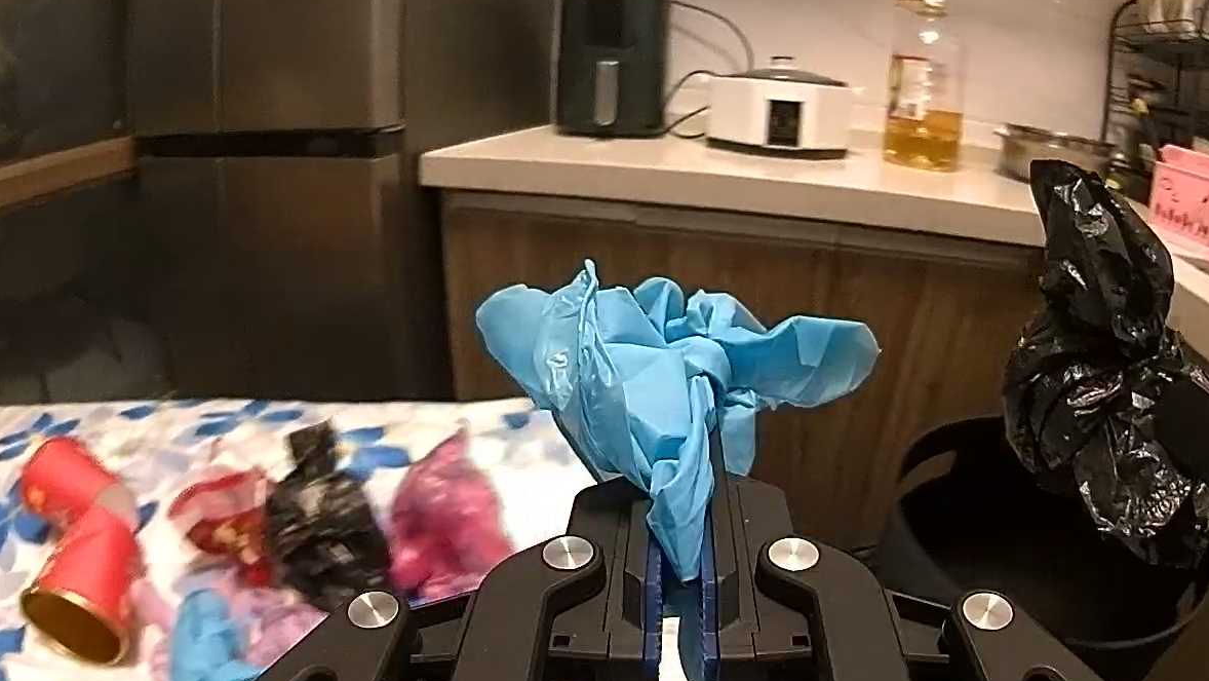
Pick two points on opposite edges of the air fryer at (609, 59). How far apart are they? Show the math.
Actual size ≈ 20.9 cm
Opposite edges: (558, 57), (665, 63)
Size in the image = √((665 - 558)² + (63 - 57)²) = 107 px
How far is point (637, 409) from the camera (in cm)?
9.6
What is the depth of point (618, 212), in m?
0.905
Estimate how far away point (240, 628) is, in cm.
21.2
